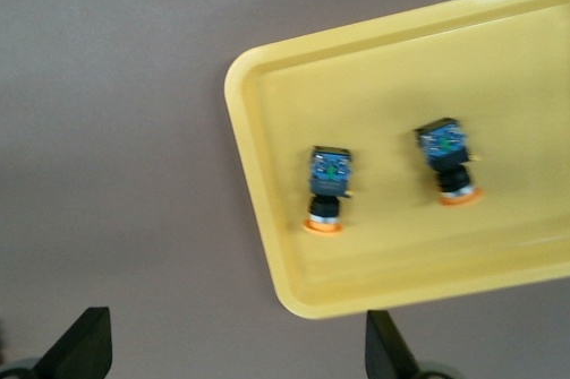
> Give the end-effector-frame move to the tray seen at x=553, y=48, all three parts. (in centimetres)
You'd move 25.7 centimeters to the right, 13.4 centimeters up and 22.8 centimeters forward.
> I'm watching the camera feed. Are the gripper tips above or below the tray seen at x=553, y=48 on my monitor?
The gripper tips appear below the tray seen at x=553, y=48 in the 2D image.
